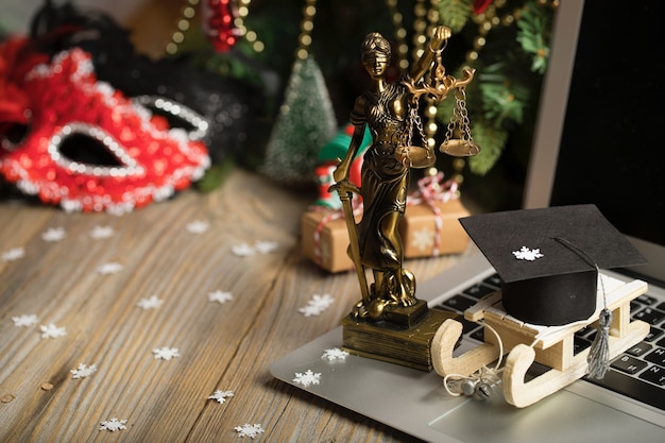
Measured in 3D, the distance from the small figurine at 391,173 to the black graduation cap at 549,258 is 10.0 cm.
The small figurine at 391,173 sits 75.2 cm from the camera.
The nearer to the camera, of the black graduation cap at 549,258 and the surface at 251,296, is the black graduation cap at 549,258.
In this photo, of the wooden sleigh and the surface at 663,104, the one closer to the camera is the wooden sleigh.
